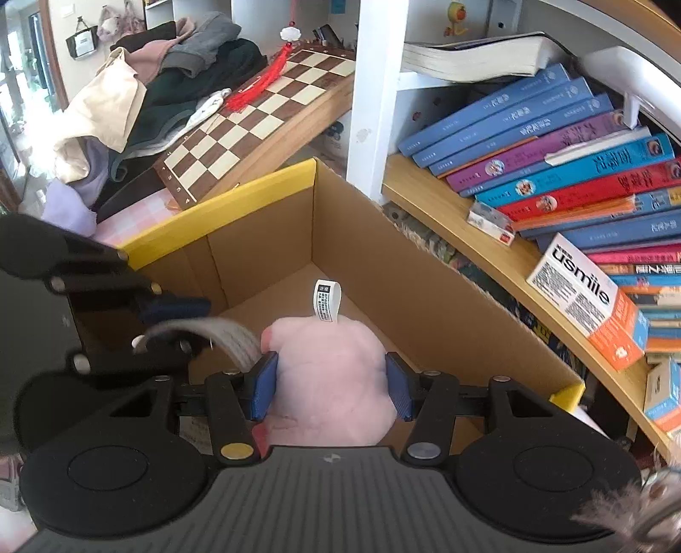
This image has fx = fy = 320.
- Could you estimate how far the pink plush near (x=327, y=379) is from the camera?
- 4.7 in
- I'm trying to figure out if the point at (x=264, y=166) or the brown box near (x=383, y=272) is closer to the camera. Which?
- the brown box near (x=383, y=272)
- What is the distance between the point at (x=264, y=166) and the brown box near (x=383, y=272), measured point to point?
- 7.5 in
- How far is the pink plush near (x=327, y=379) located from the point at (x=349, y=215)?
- 5.4 in
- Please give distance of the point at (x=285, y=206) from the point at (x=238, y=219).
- 1.6 in
